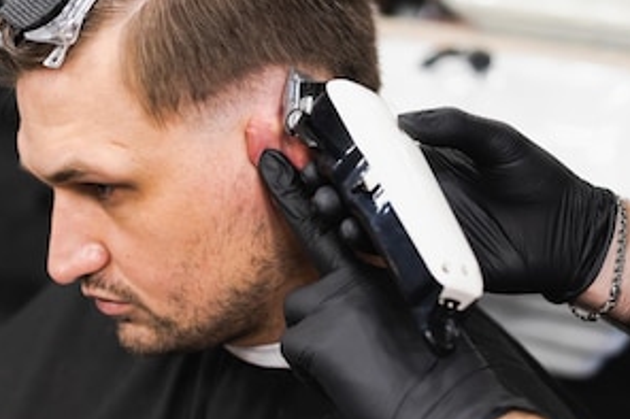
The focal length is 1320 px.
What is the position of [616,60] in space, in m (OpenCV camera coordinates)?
(0.54, -0.27, 2.40)

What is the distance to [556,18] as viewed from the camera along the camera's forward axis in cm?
245

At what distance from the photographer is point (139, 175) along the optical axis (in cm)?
136

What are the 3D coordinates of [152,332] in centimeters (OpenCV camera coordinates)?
(-18, 14, 145)

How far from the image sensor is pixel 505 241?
1354 millimetres

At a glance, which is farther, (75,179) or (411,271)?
(75,179)

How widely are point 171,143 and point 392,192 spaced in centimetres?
33

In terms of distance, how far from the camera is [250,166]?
1.36 m

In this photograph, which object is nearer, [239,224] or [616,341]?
[239,224]

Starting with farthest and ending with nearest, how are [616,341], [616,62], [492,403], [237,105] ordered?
[616,62], [616,341], [237,105], [492,403]

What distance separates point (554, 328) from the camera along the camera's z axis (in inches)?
72.3

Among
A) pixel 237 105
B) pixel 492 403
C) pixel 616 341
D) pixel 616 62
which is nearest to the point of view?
pixel 492 403

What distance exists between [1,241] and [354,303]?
1.63 metres

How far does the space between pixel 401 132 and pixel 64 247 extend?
1.39ft

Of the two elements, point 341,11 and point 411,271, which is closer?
point 411,271

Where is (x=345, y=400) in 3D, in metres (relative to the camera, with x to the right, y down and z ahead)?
(0.03, 0.16, 1.12)

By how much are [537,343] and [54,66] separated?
841 mm

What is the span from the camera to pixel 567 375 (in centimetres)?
188

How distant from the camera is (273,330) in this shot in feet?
4.90

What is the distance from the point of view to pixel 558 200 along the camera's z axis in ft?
4.50

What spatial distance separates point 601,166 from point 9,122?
1.07m

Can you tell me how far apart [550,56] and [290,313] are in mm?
1350

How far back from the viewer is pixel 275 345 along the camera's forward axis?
150 centimetres
